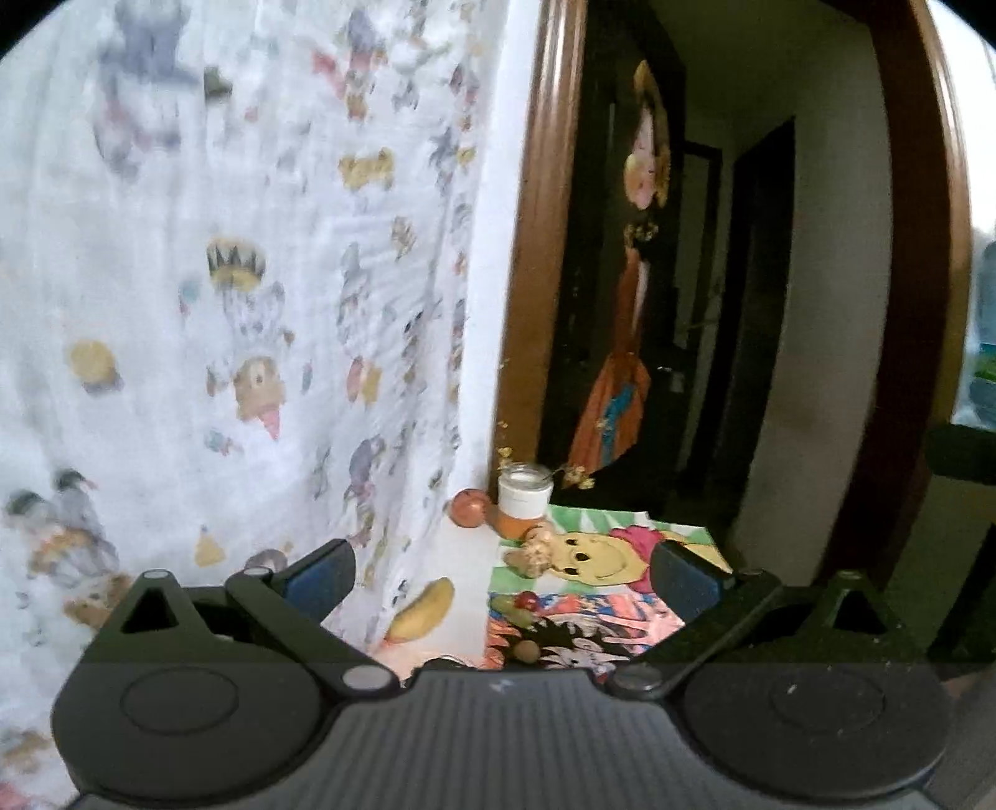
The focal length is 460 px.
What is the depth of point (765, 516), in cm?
153.6
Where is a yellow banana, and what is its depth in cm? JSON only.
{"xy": [421, 611], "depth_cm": 49.2}
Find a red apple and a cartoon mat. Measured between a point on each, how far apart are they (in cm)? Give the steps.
Red apple: at (467, 508), depth ~ 72.5 cm
Cartoon mat: at (617, 561), depth ~ 68.1 cm
Difference in the image plane ~ 24.5 cm
Depth difference = 72.5 - 68.1 = 4.4 cm
Total distance = sqrt(difference in the image plane**2 + depth difference**2) = sqrt(24.5**2 + 4.4**2) = 24.9 cm
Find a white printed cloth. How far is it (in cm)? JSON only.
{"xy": [249, 311], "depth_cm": 16.7}
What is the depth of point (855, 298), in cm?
103.3
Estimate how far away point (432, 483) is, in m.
0.512
